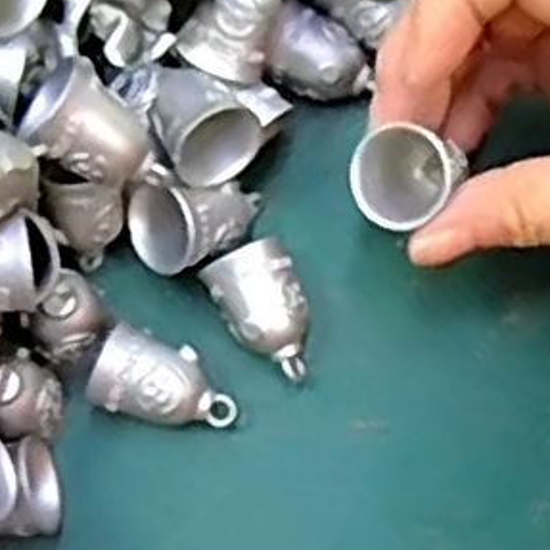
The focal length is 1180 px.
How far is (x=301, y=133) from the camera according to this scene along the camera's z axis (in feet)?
1.108

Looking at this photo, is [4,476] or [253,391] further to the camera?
[253,391]

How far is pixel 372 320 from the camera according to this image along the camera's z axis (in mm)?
323

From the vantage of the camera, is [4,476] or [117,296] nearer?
[4,476]

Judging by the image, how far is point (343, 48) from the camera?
33.0 cm

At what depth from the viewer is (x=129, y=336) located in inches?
11.95

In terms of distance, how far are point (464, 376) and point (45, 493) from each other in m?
0.116

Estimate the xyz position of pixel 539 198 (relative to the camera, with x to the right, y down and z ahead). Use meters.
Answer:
(0.062, -0.018, 0.276)

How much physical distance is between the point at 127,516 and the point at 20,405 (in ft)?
0.142

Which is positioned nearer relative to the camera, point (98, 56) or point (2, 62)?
point (2, 62)

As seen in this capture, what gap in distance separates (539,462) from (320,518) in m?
0.059

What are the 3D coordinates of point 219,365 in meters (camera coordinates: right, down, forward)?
(-0.015, 0.024, 0.319)

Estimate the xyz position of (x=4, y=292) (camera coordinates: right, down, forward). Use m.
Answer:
(-0.061, 0.004, 0.264)

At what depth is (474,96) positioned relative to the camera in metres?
0.314

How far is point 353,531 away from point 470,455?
0.121ft

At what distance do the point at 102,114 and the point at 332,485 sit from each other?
0.372 feet

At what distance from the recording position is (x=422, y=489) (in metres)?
0.310

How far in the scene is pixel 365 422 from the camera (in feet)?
1.033

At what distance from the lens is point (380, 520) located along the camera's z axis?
0.308 meters

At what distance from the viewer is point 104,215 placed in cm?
31.0

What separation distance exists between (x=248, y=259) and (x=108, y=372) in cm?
4.7
